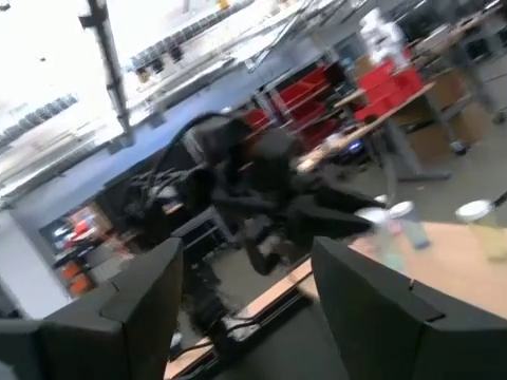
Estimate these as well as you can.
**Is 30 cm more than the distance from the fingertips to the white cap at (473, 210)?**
No

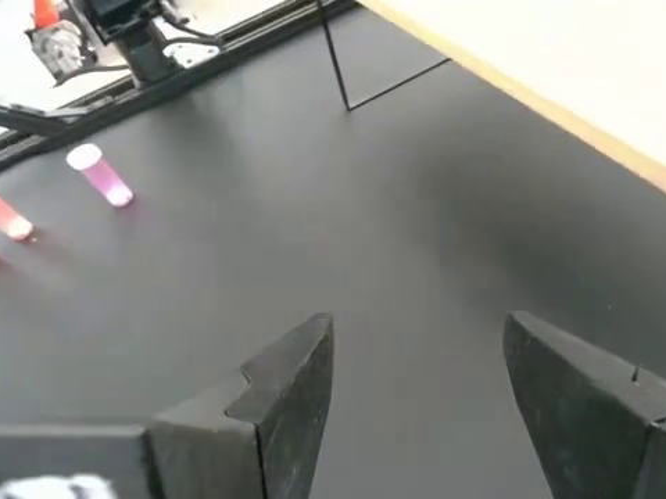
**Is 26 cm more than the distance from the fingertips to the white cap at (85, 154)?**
No

